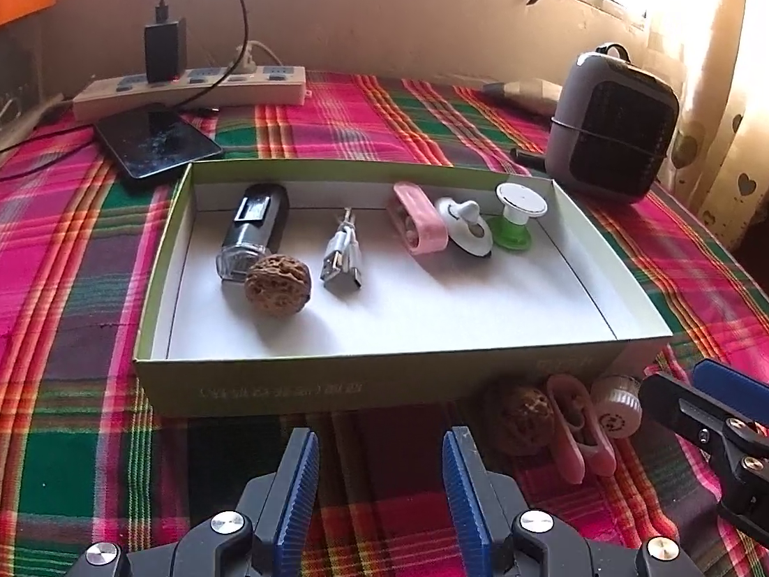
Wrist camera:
(1) Answer farther or closer: relative to the camera, which way must the pink case at [412, 213] move to reach the power strip at [269, 84]?
Solution: Farther.
(2) Starting from the power strip at [269, 84], which way in the image do you go to reach the pink case at [412, 213]: up or down?
Solution: Down.
(3) Compared with the phone at [153, 144], which side is the walnut at [276, 286] on in the image, left or right?
Solution: Right.
(4) If the robot picked up the power strip at [269, 84] and carried it to the walnut at [276, 286], would that object end up farther from the camera or closer to it than where it started?
Solution: Closer.
